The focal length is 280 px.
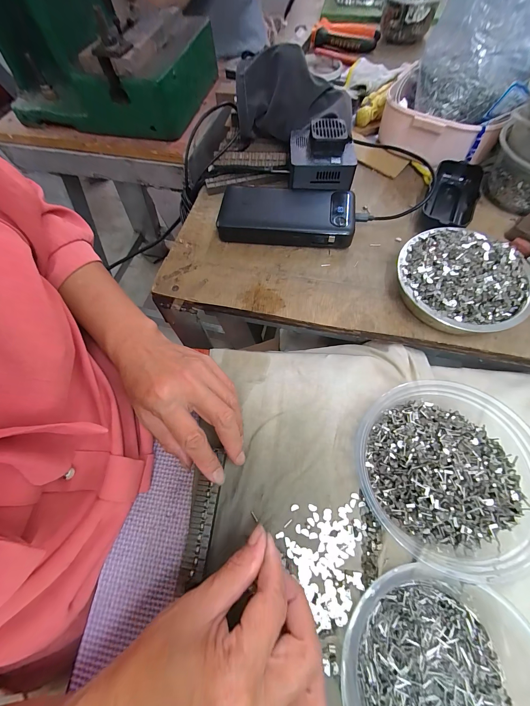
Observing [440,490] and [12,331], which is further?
[440,490]

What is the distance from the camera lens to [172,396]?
0.678 feet

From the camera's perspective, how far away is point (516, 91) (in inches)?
12.21

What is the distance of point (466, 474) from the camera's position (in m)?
0.204

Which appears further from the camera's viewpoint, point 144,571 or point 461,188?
point 461,188

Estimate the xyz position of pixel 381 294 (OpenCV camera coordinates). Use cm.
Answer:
(12.3, -6.2, 29.4)

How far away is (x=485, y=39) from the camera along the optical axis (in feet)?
0.943

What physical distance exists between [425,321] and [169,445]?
262 mm

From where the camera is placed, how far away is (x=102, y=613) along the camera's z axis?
8.31 inches

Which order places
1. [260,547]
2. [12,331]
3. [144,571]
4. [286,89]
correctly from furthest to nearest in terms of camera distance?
[286,89] > [144,571] > [260,547] > [12,331]

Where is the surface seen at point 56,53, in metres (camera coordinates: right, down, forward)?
(-0.336, -0.484, 0.448)

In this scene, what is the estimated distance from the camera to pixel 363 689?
0.577 feet

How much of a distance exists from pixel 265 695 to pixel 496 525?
185 mm

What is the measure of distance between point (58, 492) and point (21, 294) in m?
0.145

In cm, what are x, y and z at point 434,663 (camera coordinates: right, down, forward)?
(11.0, 20.2, 18.0)

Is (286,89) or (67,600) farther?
(286,89)

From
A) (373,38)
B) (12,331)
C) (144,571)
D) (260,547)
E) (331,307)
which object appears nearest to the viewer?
(12,331)

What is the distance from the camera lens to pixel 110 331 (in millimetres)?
248

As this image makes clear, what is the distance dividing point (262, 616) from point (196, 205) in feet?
1.333

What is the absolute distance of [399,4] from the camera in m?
0.455

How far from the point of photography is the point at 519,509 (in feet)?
0.662

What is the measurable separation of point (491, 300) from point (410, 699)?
30.4 cm

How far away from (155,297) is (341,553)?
0.305 metres
